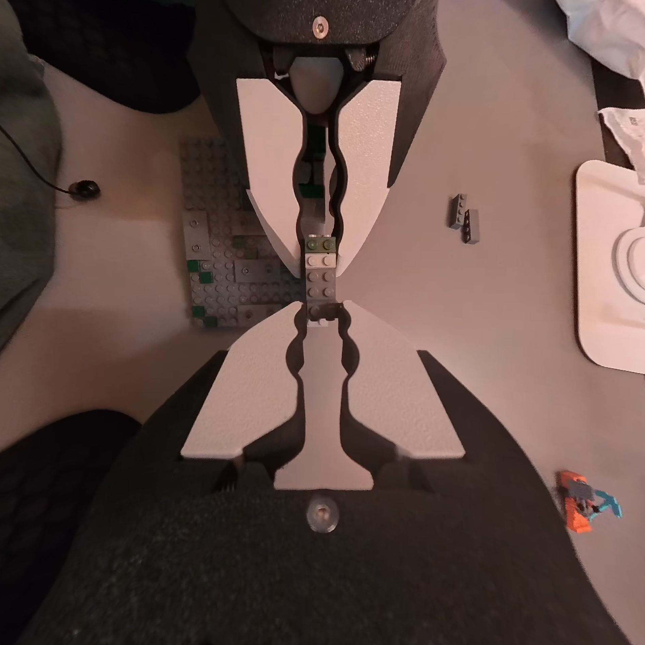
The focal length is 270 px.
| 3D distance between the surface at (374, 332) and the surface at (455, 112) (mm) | 313 |
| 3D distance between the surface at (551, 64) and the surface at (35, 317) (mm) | 574 |
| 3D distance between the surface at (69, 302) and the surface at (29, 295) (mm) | 24 |
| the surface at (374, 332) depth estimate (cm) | 10.4 |
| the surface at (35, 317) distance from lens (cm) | 19.8 |
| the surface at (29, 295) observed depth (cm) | 19.8 |
